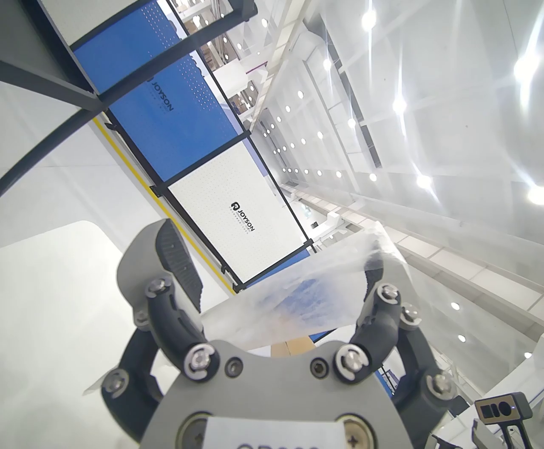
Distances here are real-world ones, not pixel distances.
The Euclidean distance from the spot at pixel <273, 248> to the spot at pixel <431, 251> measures 29.3ft.
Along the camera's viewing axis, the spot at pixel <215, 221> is 7.6ft out.
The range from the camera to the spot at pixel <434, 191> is 25.4ft.
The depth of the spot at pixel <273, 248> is 8.3ft.
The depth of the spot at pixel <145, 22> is 5.5ft.
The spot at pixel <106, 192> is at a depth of 4.6ft.
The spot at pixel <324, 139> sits 37.2ft from the camera.
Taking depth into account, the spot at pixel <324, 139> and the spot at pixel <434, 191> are 20.0ft apart.
